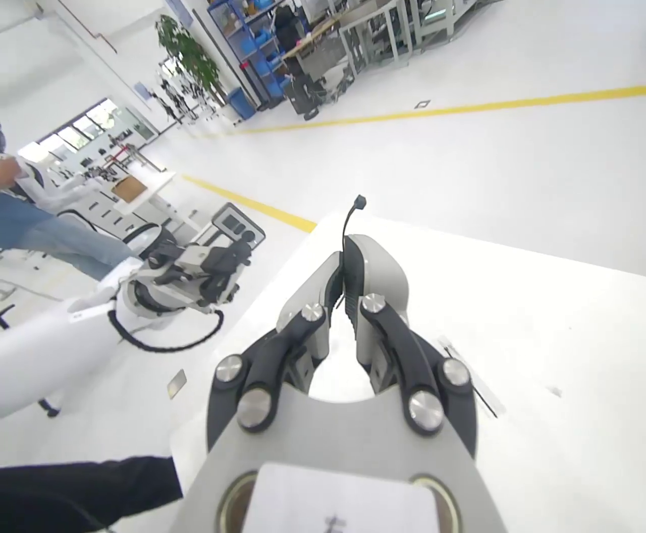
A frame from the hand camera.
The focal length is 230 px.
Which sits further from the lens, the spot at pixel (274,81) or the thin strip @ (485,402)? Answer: spot at pixel (274,81)
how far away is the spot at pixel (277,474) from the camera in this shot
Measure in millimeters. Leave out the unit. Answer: 47
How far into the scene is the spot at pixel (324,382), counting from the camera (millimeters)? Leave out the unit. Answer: 361
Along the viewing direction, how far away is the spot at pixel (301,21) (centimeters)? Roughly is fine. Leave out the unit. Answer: 323
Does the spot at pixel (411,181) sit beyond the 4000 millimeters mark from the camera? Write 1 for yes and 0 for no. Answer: 0
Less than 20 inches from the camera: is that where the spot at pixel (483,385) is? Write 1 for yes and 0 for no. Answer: 1
